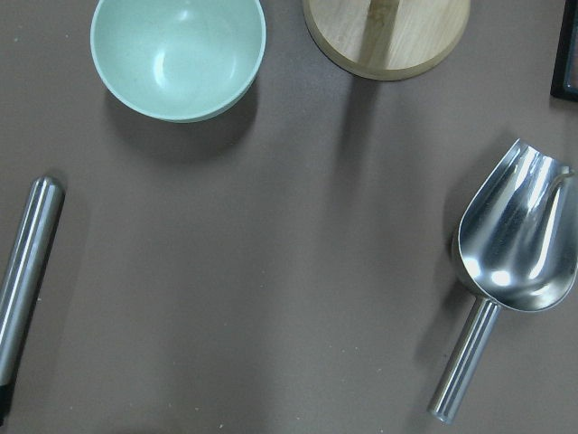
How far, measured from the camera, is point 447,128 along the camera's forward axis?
1.207 feet

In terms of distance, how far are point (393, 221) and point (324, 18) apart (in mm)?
188

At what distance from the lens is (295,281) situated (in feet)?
1.168

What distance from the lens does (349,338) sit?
1.153 ft

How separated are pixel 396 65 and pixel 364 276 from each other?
0.185 m

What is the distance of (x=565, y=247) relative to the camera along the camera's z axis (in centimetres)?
32.7

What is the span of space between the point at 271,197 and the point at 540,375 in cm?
27.1

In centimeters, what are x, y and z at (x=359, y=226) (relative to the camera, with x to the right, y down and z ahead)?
(6.0, 0.9, 36.0)

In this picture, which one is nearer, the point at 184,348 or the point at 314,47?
the point at 184,348

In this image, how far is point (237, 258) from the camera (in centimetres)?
35.8

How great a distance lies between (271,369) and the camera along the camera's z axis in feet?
1.147

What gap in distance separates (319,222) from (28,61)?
0.300m

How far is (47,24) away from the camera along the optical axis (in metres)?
0.379

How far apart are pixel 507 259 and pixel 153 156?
12.07 inches

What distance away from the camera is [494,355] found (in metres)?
0.349

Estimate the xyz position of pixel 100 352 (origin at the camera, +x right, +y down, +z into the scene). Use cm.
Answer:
(-16.0, 11.5, 35.2)

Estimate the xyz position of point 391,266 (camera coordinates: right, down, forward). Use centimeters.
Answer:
(8.7, 4.3, 35.7)

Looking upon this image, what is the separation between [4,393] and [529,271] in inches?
17.34

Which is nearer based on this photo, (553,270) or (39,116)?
(553,270)

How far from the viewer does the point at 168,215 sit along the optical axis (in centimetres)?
36.2
